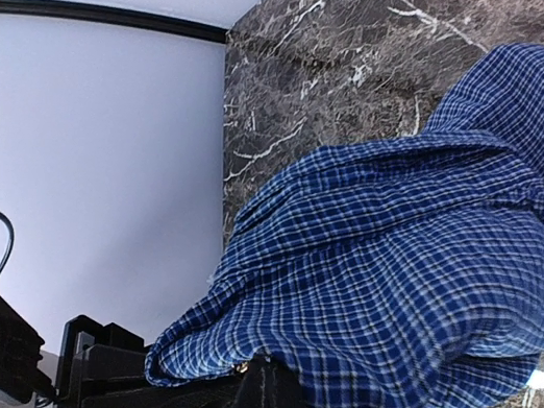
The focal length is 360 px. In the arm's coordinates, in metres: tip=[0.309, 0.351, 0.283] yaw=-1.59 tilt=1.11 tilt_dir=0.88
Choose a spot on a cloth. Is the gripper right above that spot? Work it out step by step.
Cloth: pixel (409, 271)
Going straight down, the gripper lands at: (541, 274)
Error right in the picture ~ 0.009 m (as if seen from straight overhead; perspective puts the point's pixel left of the landing spot)
Error up in the picture ~ 0.026 m
Picture right, in the arm's axes = (cos(yaw), sin(yaw)) = (cos(-1.59), sin(-1.59)) = (-0.019, -1.000)
Picture up, in the arm's axes = (-sin(yaw), cos(yaw)) = (1.000, -0.019)
Move = error right * picture right + error up * picture up = 0.009 * (-0.019, -1.000) + 0.026 * (1.000, -0.019) = (0.026, -0.009) m
New position = tip + move = (0.309, 0.351) + (0.026, -0.009) = (0.335, 0.342) m
Length of the move = sqrt(0.026**2 + (-0.009)**2) = 0.028 m
Lined up (within 0.02 m)? 0.028 >= 0.02, so no
